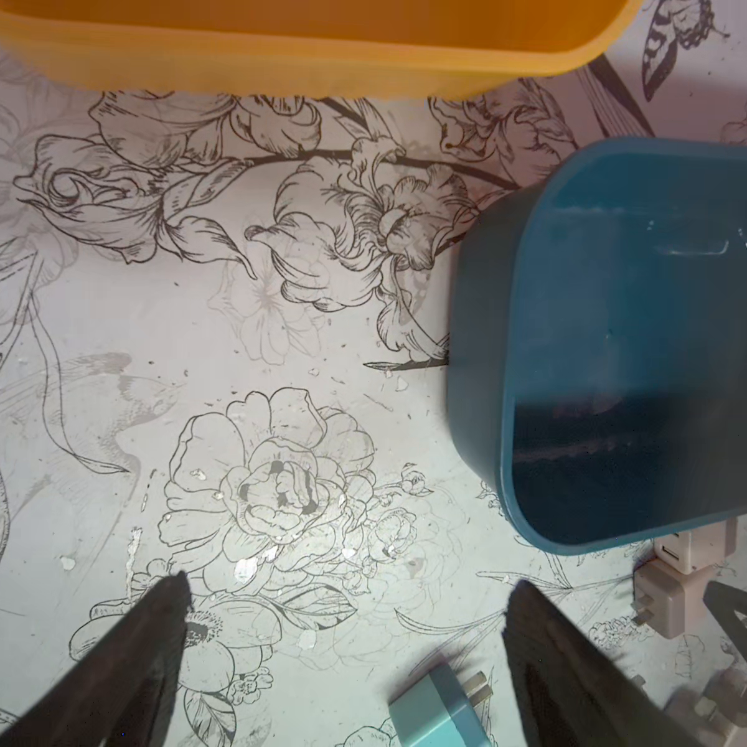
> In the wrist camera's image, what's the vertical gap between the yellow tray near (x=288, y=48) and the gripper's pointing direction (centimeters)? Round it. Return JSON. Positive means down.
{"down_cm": -11}
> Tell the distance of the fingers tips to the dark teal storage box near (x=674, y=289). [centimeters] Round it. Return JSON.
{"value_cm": 28}
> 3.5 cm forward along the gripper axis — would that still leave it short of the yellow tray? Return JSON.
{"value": true}
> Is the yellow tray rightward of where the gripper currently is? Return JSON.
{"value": false}
